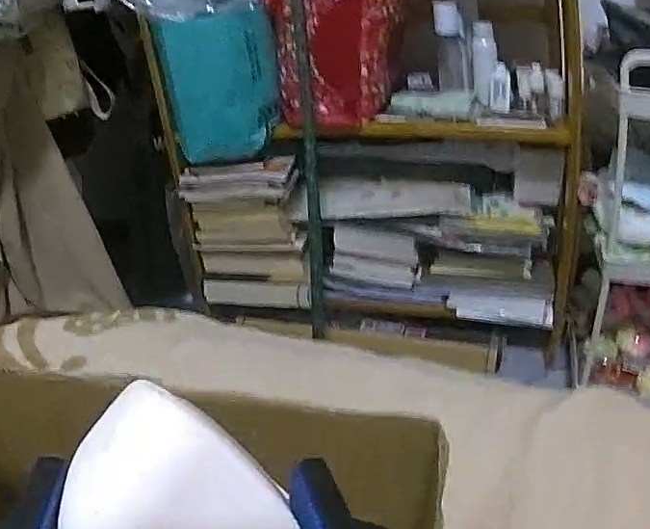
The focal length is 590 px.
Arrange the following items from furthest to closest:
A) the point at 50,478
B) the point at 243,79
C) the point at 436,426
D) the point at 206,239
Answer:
the point at 206,239 > the point at 243,79 > the point at 436,426 > the point at 50,478

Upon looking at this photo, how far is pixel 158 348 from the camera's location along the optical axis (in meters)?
0.46

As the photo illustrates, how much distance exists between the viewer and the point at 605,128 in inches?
34.06

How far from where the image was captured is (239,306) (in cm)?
112.1

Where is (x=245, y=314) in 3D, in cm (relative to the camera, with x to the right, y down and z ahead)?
(-15.3, 9.6, 113.6)

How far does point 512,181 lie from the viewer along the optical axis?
987 mm

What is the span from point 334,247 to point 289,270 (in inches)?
3.65

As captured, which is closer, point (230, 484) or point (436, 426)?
point (230, 484)

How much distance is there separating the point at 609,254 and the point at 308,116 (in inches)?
18.53

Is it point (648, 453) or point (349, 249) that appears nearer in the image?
point (648, 453)

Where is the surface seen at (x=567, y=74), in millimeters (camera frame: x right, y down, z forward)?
(388, -293, 840)

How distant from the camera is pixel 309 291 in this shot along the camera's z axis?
1.05m

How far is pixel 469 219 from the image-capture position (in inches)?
38.29

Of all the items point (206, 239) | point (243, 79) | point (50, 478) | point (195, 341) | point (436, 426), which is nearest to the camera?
point (50, 478)

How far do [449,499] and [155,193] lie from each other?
0.92m

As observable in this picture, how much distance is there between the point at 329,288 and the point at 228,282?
0.19m

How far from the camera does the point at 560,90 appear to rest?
870mm

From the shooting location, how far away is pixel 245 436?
0.22 meters

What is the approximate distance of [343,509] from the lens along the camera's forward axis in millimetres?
99

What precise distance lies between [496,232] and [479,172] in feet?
0.35

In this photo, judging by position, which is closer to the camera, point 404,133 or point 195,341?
point 195,341

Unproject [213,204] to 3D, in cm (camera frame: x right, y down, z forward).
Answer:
(-19.1, -10.4, 101.4)

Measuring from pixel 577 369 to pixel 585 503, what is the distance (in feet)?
2.29
